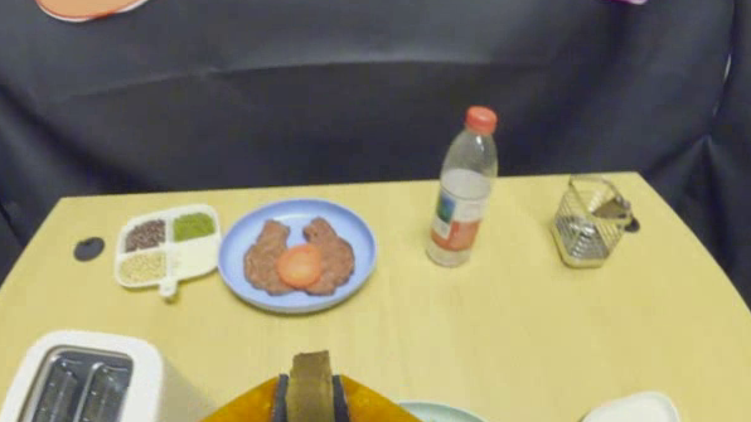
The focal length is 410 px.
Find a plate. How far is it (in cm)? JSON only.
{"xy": [294, 212], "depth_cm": 59.0}
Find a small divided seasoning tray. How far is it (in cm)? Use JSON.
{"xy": [165, 256], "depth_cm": 51.9}
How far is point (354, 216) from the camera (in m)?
0.56
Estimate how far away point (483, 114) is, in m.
0.39
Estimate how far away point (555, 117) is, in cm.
73.1
